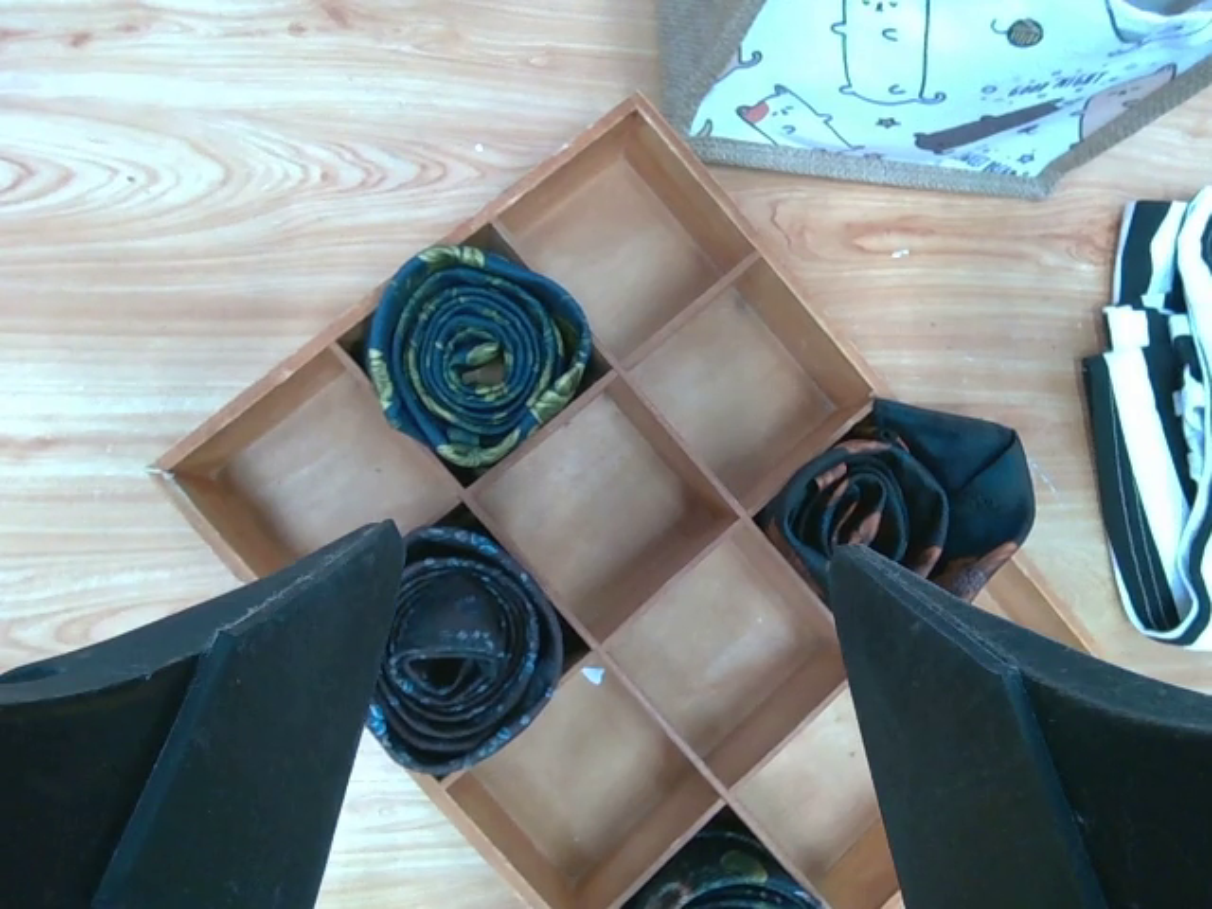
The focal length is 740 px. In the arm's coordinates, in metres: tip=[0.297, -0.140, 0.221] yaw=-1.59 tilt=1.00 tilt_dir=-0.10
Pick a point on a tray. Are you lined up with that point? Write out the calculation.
Tray: pixel (597, 502)
Where the gripper would land if lowered straight down: (560, 553)
Error right in the picture ≈ 0.017 m
Error up in the picture ≈ 0.024 m
Picture right, in the arm's axes = (cos(yaw), sin(yaw)) = (cos(-1.59), sin(-1.59)) = (-0.019, -1.000)
Picture up, in the arm's axes = (-sin(yaw), cos(yaw)) = (1.000, -0.019)
Move = error right × picture right + error up × picture up = 0.017 × (-0.019, -1.000) + 0.024 × (1.000, -0.019) = (0.024, -0.017) m
Goal = tip + move = (0.297, -0.140) + (0.024, -0.017) = (0.321, -0.157) m
Length of the move = √(0.024² + (-0.017)²) = 0.029 m
Lined up (within 0.02 m)? 0.029 ≥ 0.02, so no
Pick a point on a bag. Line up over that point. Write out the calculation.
Bag: pixel (891, 86)
Where the gripper would land if lowered straight down: (560, 553)
Error right in the picture ≈ 0.124 m
Error up in the picture ≈ 0.194 m
Picture right, in the arm's axes = (cos(yaw), sin(yaw)) = (cos(-1.59), sin(-1.59)) = (-0.019, -1.000)
Picture up, in the arm's axes = (-sin(yaw), cos(yaw)) = (1.000, -0.019)
Move = error right × picture right + error up × picture up = 0.124 × (-0.019, -1.000) + 0.194 × (1.000, -0.019) = (0.192, -0.128) m
Goal = tip + move = (0.297, -0.140) + (0.192, -0.128) = (0.489, -0.268) m
Length of the move = √(0.192² + (-0.128)²) = 0.231 m
Lined up before the move (within 0.02 m)? 0.231 ≥ 0.02, so no
